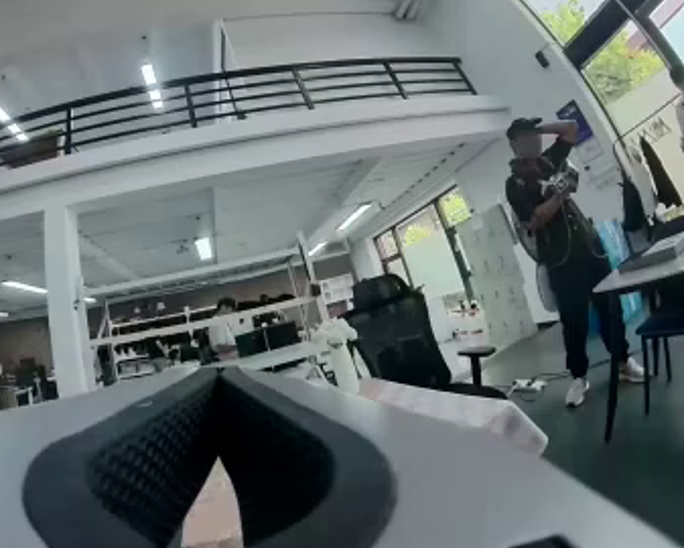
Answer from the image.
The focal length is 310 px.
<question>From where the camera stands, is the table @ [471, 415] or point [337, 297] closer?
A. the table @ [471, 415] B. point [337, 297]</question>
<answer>A. the table @ [471, 415]</answer>
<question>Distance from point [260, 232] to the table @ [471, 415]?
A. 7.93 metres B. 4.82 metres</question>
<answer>B. 4.82 metres</answer>
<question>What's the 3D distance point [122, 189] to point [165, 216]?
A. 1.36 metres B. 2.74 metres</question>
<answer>A. 1.36 metres</answer>
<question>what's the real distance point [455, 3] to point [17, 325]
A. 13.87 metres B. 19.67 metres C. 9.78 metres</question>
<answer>C. 9.78 metres</answer>
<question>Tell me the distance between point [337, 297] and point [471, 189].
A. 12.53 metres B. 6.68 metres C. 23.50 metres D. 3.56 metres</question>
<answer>D. 3.56 metres</answer>
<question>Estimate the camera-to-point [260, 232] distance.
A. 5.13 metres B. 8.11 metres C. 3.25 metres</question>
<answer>A. 5.13 metres</answer>
